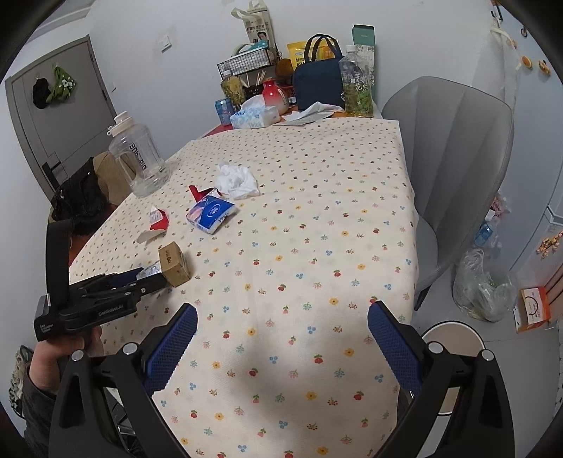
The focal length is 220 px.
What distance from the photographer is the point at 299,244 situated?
0.818ft

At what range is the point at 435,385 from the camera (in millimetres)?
44

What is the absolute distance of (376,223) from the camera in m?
0.244

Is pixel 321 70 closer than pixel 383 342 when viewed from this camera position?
No

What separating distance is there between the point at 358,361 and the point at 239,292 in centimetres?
13.7

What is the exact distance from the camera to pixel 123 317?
22.5 cm

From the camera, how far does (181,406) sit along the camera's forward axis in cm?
14.2

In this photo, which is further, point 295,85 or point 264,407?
point 295,85

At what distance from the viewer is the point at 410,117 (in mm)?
518

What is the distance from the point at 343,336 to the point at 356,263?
0.079 metres

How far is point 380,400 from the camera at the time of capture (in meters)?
0.121

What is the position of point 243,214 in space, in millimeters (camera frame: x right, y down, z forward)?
(-55, -40, 311)

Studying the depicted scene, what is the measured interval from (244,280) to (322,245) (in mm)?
96

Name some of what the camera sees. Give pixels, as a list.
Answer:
- dark sleeve (35, 405)

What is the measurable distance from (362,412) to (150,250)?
35.6 cm

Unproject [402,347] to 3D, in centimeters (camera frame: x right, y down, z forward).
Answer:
(4.9, 4.3, 7.0)

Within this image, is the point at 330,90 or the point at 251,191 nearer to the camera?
the point at 251,191

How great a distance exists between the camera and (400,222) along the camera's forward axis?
23.8 centimetres
